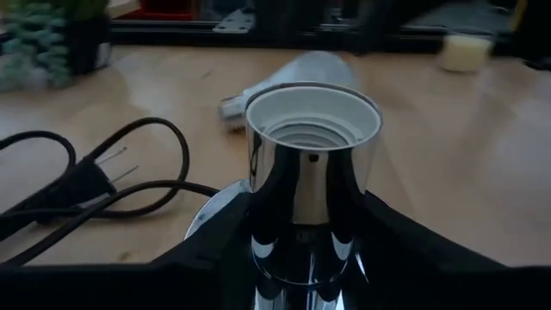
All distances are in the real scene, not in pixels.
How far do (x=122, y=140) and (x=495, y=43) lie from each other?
460mm

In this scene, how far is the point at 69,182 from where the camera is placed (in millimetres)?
147

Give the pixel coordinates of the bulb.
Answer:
(293, 73)

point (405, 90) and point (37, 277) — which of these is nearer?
point (37, 277)

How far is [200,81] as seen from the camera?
310mm

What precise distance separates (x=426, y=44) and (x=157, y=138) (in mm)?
363

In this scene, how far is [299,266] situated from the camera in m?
0.09

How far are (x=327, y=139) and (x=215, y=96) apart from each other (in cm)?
21.2

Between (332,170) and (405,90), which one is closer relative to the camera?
(332,170)

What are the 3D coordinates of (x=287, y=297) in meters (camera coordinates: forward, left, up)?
(0.093, -0.003, -0.047)

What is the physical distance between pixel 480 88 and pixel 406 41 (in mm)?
124

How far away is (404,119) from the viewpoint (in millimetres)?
238

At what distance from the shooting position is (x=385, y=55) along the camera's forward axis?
1.264 ft

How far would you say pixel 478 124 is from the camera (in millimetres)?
231

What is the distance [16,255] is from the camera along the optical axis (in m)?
0.13

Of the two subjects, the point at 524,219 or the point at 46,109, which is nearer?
the point at 524,219

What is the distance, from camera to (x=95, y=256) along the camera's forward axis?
0.13 m

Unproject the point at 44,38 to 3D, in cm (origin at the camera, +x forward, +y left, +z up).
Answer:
(25.6, 21.7, 11.0)

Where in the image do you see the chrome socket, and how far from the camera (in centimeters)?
(312, 172), 7.4 centimeters
